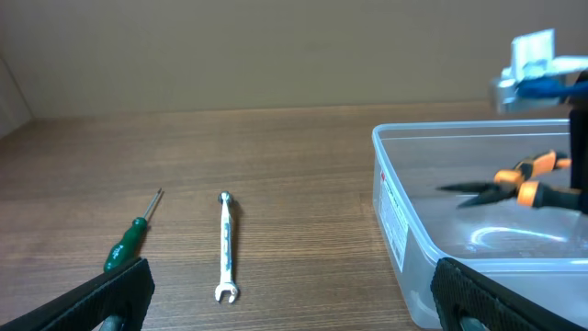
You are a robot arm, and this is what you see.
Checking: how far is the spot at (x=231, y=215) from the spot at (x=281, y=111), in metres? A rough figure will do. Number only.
0.30

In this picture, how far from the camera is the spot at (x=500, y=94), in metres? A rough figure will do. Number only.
0.22

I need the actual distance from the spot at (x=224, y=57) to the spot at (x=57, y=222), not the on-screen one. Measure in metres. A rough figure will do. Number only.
0.38

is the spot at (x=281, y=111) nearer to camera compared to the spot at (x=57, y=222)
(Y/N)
N

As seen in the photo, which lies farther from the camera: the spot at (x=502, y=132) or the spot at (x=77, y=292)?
spot at (x=502, y=132)

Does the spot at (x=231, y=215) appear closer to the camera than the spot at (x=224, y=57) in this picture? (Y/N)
Y

